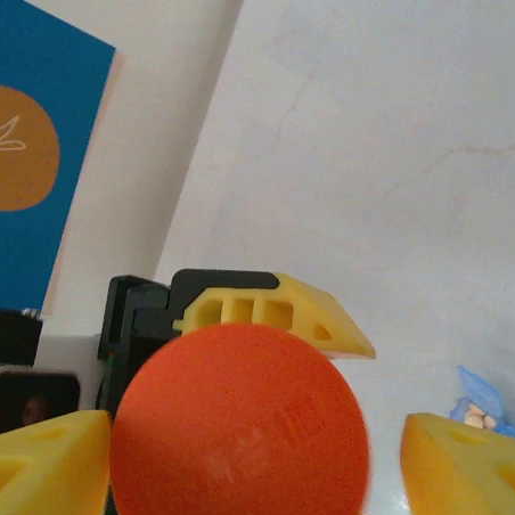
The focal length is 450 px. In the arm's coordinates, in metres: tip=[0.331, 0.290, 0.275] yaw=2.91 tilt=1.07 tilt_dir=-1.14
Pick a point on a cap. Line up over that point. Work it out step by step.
Cap: pixel (239, 438)
Going straight down, the gripper lands at: (257, 433)
Error right in the picture ≈ 0.009 m (as if seen from straight overhead; perspective puts the point's pixel left of the landing spot)
Error up in the picture ≈ 0.000 m
Picture right, in the arm's axes = (cos(yaw), sin(yaw)) = (cos(2.91), sin(2.91)) = (-0.973, 0.230)
Picture up, in the arm's axes = (-sin(yaw), cos(yaw)) = (-0.230, -0.973)
Move = error right × picture right + error up × picture up = 0.009 × (-0.973, 0.230) + 0.000 × (-0.230, -0.973) = (-0.009, 0.002) m
Goal = tip + move = (0.331, 0.290) + (-0.009, 0.002) = (0.322, 0.292) m
Length of the move = √((-0.009)² + 0.002²) = 0.009 m
Lined up to begin with (within 0.02 m)? 0.009 < 0.02, so yes
